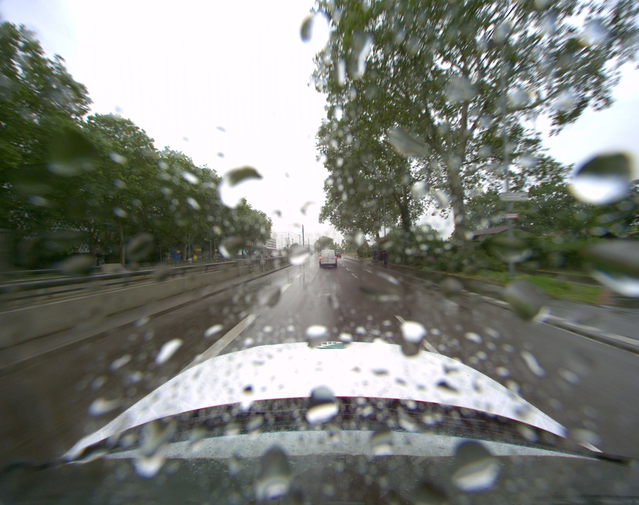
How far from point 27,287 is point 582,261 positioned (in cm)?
2041

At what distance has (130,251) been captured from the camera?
4847 centimetres

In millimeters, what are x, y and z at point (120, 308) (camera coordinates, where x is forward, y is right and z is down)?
(5064, -4306, 1205)

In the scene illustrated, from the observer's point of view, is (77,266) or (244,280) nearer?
(77,266)

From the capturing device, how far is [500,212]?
170 feet

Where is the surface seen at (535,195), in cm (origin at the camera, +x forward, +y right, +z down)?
(5662, 5014, -1294)

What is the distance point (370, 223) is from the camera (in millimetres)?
40849

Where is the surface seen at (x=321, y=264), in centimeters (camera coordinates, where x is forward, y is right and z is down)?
(2253, -28, 122)

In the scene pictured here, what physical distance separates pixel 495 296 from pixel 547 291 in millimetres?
2303

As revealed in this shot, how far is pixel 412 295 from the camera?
23.4 feet

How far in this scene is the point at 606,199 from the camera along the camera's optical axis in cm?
2036

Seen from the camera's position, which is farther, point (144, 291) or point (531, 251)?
point (531, 251)

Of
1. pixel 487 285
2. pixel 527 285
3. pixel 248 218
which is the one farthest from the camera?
pixel 248 218

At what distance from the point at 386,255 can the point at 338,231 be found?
32.8 meters

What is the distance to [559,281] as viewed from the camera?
823 centimetres

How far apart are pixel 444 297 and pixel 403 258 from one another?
51.9 feet

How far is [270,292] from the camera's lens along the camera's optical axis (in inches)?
312

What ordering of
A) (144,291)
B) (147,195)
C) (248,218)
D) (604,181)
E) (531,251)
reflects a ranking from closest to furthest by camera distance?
1. (144,291)
2. (531,251)
3. (604,181)
4. (147,195)
5. (248,218)

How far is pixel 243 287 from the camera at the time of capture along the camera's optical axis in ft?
29.2

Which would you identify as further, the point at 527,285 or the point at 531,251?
the point at 531,251

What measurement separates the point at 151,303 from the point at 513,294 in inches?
381

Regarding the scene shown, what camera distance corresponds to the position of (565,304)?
5.49 metres

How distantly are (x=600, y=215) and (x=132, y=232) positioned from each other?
241 feet
